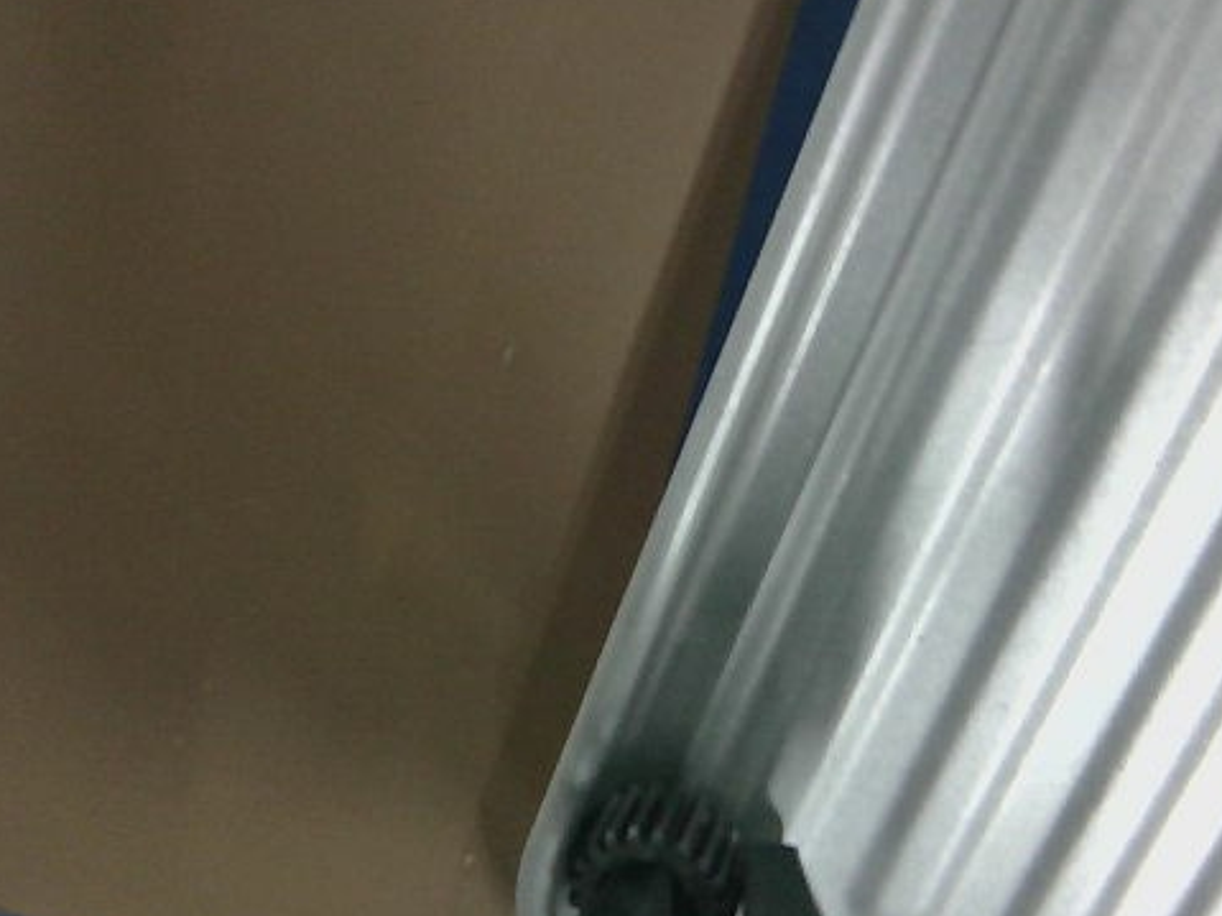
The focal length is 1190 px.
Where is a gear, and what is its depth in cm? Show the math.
Position in the image: (651, 825)
Opposite edges: (587, 820), (736, 909)
Size in the image = sqrt((736 - 587)^2 + (909 - 820)^2) = 174 px
Actual size ≈ 2.2 cm
Distance = focal length * actual size / size in the image = 1190 * 2.2 / 174 = 15.0 cm
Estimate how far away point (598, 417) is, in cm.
14.7
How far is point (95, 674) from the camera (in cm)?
16.3
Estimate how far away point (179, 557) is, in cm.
15.7
